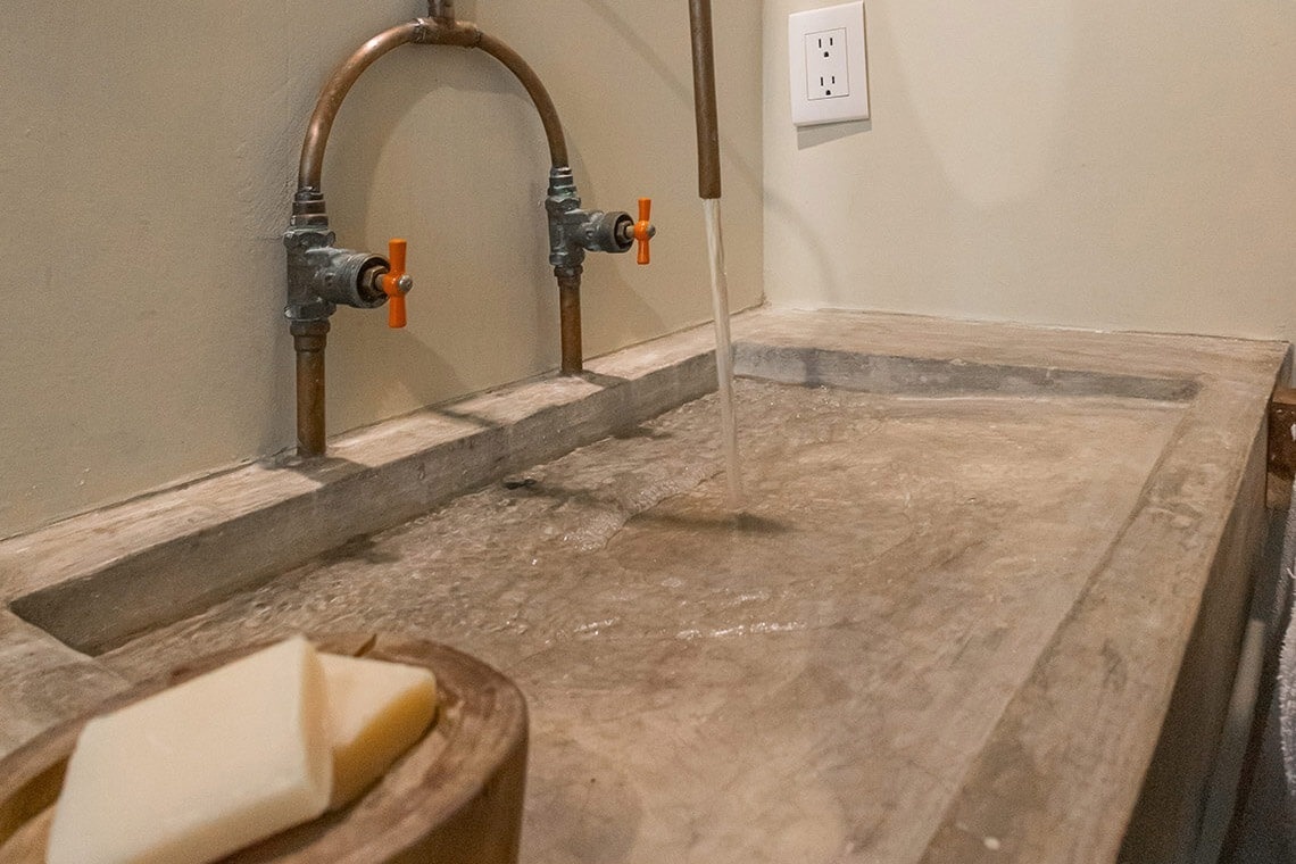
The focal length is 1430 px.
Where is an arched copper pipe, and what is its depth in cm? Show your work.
Location: (313, 191)
Opposite edges: (313, 455), (453, 3)
Span in the image = sqrt((453 - 313)**2 + (455 - 3)**2) = 473 px
True span ~ 32.7 cm
Distance = focal length * true span / span in the image = 1430 * 32.7 / 473 = 98.9 cm
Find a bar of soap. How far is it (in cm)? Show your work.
Location: (373, 717)
Opposite edges: (341, 806), (392, 663)
Span in the image = sqrt((392 - 341)**2 + (806 - 663)**2) = 152 px
True span ~ 6.0 cm
Distance = focal length * true span / span in the image = 1430 * 6.0 / 152 = 56.4 cm
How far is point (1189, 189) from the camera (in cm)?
132.3
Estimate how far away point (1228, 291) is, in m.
1.329
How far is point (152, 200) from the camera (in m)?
0.909
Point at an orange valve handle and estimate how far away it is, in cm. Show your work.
Location: (396, 284)
Opposite edges: (395, 327), (396, 240)
Span in the image = sqrt((396 - 395)**2 + (327 - 240)**2) = 87 px
True span ~ 5.8 cm
Distance = focal length * true span / span in the image = 1430 * 5.8 / 87 = 95.3 cm
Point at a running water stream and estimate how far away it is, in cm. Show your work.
Location: (723, 354)
Opposite edges: (711, 198), (737, 512)
Span in the image = sqrt((737 - 711)**2 + (512 - 198)**2) = 315 px
True span ~ 22.7 cm
Distance = focal length * true span / span in the image = 1430 * 22.7 / 315 = 103.1 cm
